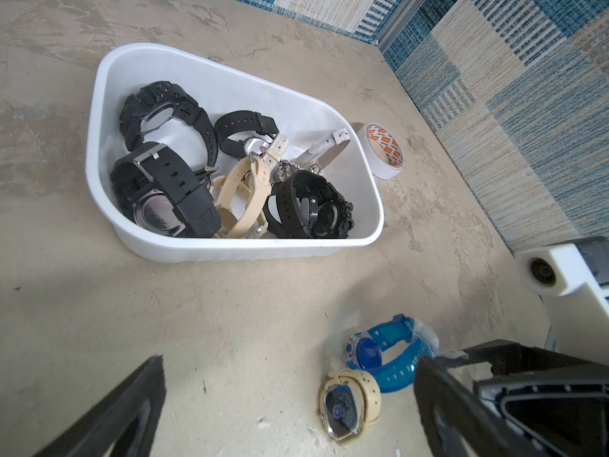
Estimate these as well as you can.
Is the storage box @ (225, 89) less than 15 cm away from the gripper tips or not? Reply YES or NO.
NO
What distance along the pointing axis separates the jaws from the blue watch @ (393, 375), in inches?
~2.4 in
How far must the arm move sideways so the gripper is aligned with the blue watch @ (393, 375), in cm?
7.8 cm right
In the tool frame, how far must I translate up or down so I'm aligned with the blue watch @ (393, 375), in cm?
9.8 cm down
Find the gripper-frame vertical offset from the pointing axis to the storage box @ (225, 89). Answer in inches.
3.3 in up
